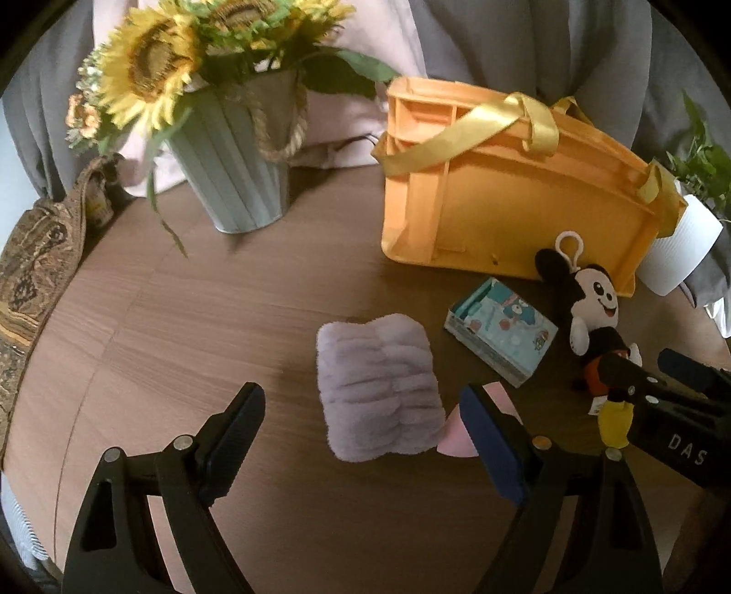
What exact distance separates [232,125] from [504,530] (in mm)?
341

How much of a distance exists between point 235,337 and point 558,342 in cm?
25.7

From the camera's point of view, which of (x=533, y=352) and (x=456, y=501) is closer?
(x=456, y=501)

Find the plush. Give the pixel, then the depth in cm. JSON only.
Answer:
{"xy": [594, 310], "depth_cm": 15.4}

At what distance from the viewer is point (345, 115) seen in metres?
0.31

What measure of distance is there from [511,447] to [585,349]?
0.382 ft

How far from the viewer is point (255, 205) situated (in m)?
0.26

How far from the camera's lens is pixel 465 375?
0.582 ft

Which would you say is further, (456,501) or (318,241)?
(318,241)

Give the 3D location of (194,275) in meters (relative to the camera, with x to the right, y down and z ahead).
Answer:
(-0.167, -0.035, 0.243)

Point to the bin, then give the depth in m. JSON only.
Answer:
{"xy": [512, 197], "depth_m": 0.175}

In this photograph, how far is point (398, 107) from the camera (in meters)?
0.13

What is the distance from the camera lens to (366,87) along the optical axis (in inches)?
9.96

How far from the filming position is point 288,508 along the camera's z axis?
126mm

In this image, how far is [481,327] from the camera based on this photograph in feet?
0.56

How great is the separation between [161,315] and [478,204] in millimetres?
286

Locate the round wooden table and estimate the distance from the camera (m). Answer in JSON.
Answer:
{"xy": [182, 329], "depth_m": 0.203}

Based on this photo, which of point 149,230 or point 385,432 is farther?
point 149,230

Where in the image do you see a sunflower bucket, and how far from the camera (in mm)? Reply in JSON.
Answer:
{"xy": [233, 165], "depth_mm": 206}

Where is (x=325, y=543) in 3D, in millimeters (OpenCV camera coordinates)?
(-20, 128, 113)

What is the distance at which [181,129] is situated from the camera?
15.4 centimetres

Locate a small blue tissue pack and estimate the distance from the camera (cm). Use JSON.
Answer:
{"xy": [500, 329], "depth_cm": 16.7}

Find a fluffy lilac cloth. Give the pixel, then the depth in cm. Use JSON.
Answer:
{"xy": [378, 388], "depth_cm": 11.6}
